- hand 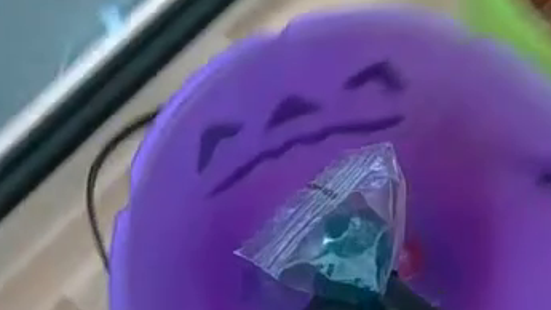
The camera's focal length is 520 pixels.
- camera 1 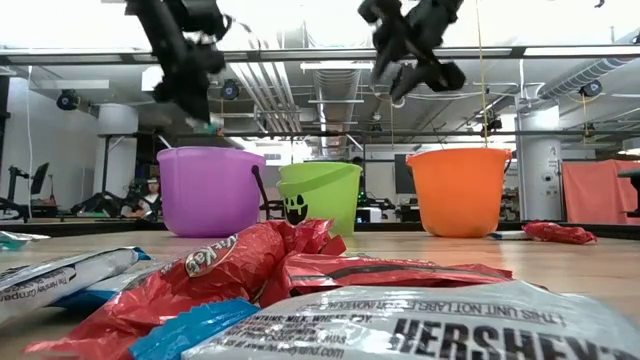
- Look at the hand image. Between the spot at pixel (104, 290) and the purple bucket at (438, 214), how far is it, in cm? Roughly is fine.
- approx. 19 cm
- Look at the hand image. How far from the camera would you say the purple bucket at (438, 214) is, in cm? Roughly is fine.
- approx. 28 cm
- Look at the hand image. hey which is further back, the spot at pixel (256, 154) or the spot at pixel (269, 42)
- the spot at pixel (256, 154)
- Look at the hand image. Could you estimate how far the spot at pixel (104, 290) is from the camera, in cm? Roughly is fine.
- approx. 30 cm
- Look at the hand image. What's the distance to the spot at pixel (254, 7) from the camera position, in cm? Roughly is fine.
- approx. 34 cm
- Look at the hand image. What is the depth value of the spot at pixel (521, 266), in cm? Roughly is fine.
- approx. 22 cm
